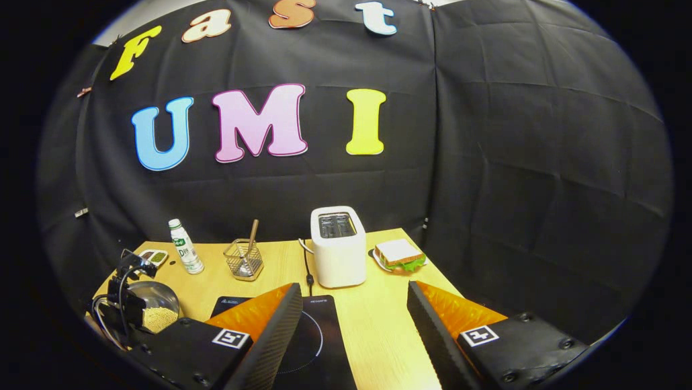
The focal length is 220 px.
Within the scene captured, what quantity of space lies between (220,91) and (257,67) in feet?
0.620

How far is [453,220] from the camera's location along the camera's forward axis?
0.943m

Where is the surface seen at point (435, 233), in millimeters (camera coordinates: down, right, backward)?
(234, 471, -1052)

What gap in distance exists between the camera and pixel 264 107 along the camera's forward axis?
2.448ft

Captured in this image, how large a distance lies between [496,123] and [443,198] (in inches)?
19.28

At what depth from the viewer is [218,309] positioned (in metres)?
0.350

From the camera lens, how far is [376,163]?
3.075 ft

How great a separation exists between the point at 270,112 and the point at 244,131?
0.133 meters

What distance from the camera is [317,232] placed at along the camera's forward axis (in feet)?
1.659

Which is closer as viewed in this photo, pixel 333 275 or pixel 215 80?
pixel 333 275

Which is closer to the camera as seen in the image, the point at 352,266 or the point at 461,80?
the point at 352,266

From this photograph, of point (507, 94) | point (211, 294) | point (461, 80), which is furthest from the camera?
point (461, 80)

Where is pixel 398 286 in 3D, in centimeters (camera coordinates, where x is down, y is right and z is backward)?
(26.5, 13.2, -49.1)

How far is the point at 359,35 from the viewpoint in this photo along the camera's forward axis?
2.478 ft

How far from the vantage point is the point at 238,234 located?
86.0cm

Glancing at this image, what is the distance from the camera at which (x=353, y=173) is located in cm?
92.0

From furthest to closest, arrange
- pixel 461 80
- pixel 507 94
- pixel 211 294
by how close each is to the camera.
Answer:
pixel 461 80 → pixel 507 94 → pixel 211 294

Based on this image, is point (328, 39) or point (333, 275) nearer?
point (333, 275)

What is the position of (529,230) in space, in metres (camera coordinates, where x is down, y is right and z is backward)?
(0.161, 0.704, -0.599)

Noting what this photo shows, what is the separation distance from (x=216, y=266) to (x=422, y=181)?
99.4 centimetres

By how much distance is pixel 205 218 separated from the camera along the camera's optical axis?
798 mm

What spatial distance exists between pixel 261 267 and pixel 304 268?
135 millimetres

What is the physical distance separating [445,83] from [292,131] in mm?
805
